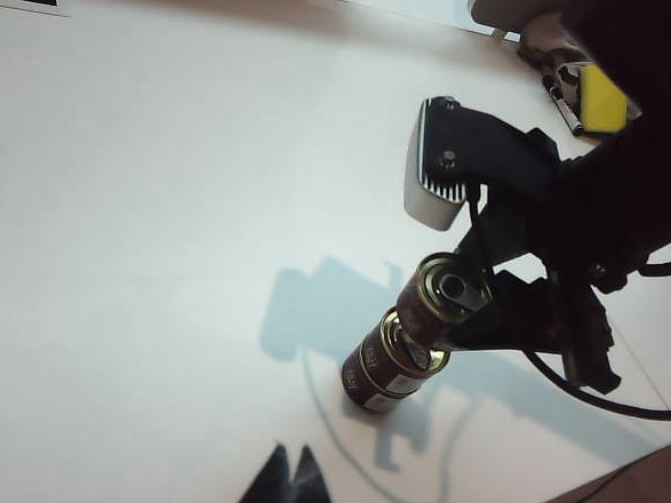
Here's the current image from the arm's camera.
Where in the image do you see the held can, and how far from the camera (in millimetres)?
<446, 295>, 306 mm

